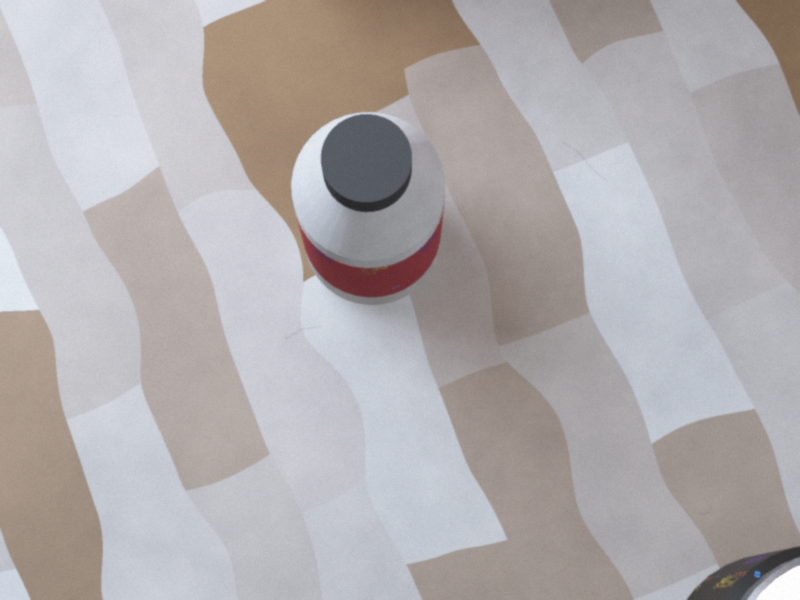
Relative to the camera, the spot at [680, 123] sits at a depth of 64.4 centimetres.
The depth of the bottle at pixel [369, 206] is 52.8 centimetres.
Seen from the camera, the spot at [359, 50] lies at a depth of 65.0 centimetres.
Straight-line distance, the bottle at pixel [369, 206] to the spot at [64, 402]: 16.7 centimetres.
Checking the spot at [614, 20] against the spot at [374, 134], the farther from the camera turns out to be the spot at [614, 20].
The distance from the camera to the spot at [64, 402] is 62.2 centimetres.
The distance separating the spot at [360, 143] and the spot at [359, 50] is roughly 13.3 centimetres.
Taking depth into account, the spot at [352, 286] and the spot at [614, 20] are 16.0 centimetres apart.
